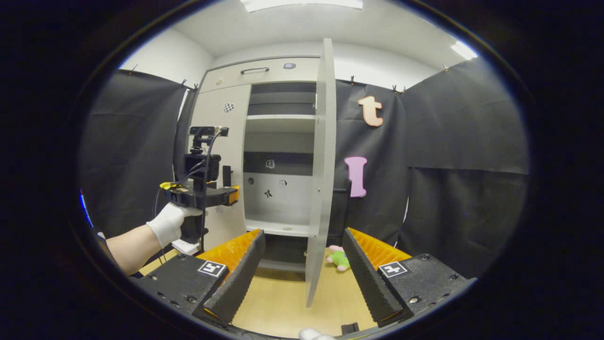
How far does the plush toy near (337,257) lie from the point of view of this shot?
17.9 centimetres
Please compute the straight-line distance between the point at (350,216) and the plush toy near (337,257).
11.7 centimetres
Tell me if the point at (255,187) is farther away than the point at (329,284).
yes
Check which of the point at (302,118) and the point at (308,182) is farther from the camera.
the point at (308,182)
Now find how far the point at (255,187) is from the point at (302,118).
14.1 centimetres
